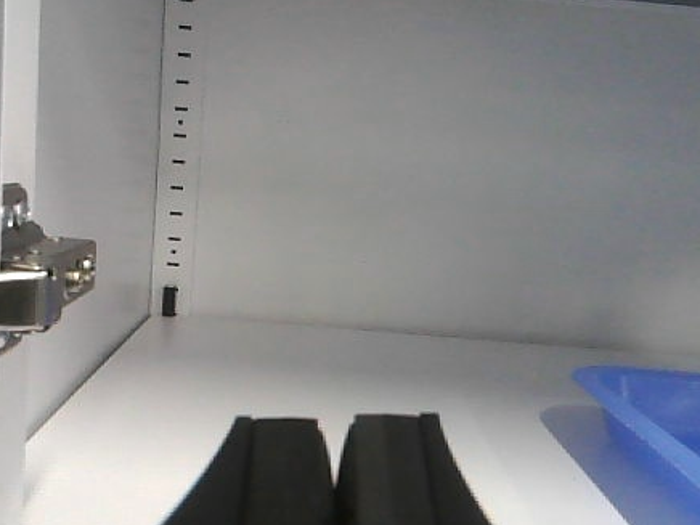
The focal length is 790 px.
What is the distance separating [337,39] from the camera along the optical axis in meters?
0.58

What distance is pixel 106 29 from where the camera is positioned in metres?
0.42

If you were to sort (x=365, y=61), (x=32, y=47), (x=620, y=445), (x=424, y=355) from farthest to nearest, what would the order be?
1. (x=365, y=61)
2. (x=424, y=355)
3. (x=620, y=445)
4. (x=32, y=47)

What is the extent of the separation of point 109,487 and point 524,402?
247 millimetres

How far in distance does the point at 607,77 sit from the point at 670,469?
36.2 centimetres

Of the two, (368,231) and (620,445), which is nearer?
(620,445)

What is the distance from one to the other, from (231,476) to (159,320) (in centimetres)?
49.6

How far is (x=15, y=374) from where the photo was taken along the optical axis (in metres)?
0.25

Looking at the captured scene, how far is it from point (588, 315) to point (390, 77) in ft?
0.79

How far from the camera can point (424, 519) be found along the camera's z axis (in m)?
0.09

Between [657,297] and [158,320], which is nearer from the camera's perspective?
[158,320]

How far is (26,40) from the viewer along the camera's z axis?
23.7cm

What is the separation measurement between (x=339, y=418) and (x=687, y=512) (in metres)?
0.16

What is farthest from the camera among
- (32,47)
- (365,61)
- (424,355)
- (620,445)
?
(365,61)

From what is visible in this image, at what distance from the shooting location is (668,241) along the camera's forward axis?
618 mm

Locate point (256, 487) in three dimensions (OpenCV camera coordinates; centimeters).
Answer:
(-1.1, 2.7, 9.5)

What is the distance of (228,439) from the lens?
0.11m

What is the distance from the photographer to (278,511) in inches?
3.55

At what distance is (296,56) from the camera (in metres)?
0.58

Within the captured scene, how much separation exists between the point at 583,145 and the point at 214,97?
281 millimetres

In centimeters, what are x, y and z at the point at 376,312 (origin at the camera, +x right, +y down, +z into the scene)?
(2.0, 3.9, 61.1)

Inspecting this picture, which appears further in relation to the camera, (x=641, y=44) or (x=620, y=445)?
(x=641, y=44)

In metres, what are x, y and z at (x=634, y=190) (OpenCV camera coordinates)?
(0.218, -0.055, 0.611)
